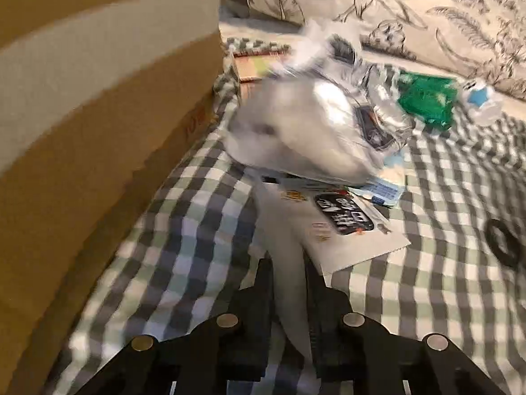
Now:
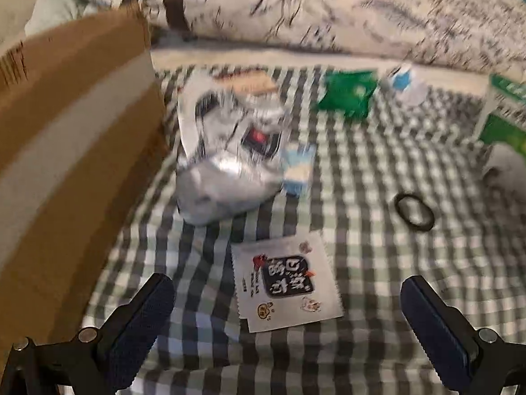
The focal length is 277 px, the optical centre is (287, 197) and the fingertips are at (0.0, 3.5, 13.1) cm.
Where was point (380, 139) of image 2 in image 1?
[461, 155]
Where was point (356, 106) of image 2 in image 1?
[437, 113]
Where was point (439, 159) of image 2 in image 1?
[516, 188]
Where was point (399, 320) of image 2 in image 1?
[492, 369]
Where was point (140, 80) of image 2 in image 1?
[203, 17]
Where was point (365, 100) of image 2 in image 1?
[446, 109]
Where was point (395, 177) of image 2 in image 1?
[481, 200]
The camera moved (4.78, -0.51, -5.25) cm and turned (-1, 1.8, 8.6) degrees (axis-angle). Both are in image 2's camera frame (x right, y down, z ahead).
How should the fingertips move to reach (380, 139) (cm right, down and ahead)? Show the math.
Match in image 1: (461, 155)
Lens distortion: too large to triangulate
Depth ≈ 26.6 cm
Right of the camera ≈ 9.5 cm
Down from the camera ≈ -5.9 cm
Offset = (right, down, depth) − fingertips = (9.5, -5.9, 26.6) − (0.0, 3.5, 13.1) = (9.5, -9.4, 13.5) cm
Between the fingers? no
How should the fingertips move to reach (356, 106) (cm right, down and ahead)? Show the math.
Match in image 1: (437, 113)
Lens distortion: too large to triangulate
Depth ≈ 28.2 cm
Right of the camera ≈ 7.5 cm
Down from the camera ≈ -9.9 cm
Offset = (right, down, depth) − fingertips = (7.5, -9.9, 28.2) − (0.0, 3.5, 13.1) = (7.5, -13.4, 15.1) cm
Between the fingers? no
